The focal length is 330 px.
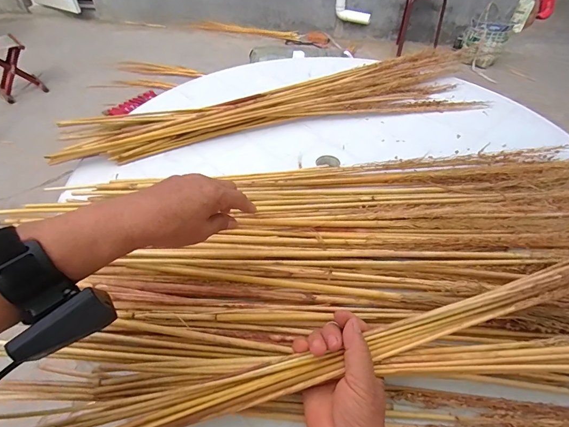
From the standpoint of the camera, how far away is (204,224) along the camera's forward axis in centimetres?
30.4

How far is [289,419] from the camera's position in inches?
12.65

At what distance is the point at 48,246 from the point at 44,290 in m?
0.04

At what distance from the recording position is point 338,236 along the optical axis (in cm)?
45.3

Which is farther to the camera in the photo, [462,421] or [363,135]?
[363,135]

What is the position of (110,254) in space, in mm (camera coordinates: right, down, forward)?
(-141, 33, 266)

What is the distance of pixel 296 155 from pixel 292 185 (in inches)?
4.13

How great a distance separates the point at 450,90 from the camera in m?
0.75

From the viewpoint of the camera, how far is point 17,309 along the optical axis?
0.808 ft

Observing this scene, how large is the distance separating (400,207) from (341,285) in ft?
0.52

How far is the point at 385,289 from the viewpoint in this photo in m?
0.39

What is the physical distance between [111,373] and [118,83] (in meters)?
2.66

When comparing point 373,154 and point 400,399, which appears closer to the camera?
point 400,399

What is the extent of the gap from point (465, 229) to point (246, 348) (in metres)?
0.34

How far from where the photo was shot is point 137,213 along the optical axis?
0.27 meters

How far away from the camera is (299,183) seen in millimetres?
530

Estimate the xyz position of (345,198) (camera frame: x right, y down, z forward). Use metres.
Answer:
(0.091, -0.022, 0.505)

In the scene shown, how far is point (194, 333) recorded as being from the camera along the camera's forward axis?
1.204ft

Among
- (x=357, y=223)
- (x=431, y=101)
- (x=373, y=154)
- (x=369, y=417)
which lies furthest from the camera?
(x=431, y=101)

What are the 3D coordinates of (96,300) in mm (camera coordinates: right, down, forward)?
(-149, 69, 261)

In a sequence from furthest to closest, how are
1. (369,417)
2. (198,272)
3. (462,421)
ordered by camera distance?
(198,272), (462,421), (369,417)

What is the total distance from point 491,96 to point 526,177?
310mm

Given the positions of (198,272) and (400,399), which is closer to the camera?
(400,399)
